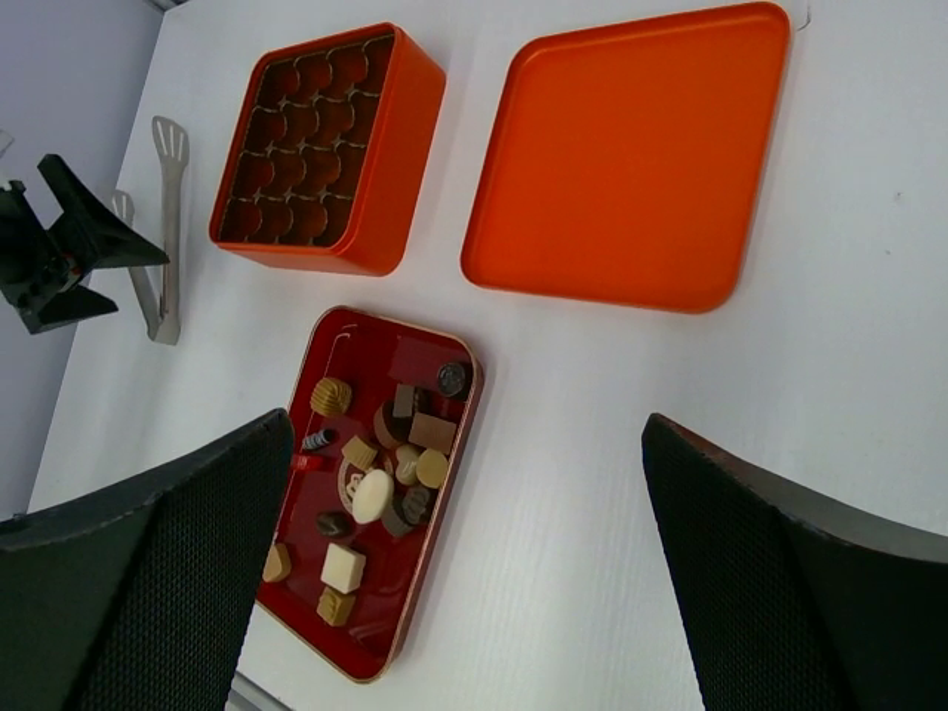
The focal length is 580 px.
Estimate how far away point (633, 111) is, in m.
0.368
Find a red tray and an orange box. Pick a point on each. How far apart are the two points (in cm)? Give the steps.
Red tray: pixel (371, 351), depth ≈ 45.1 cm
Orange box: pixel (331, 144), depth ≈ 45.8 cm
Gap across the image ≈ 16.8 cm
Depth gap = 45.8 − 45.1 = 0.7 cm
Distance = √(gap across the image² + depth gap²) = √(16.8² + 0.7²) = 16.8 cm
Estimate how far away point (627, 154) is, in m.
0.363
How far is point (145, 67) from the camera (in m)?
0.805
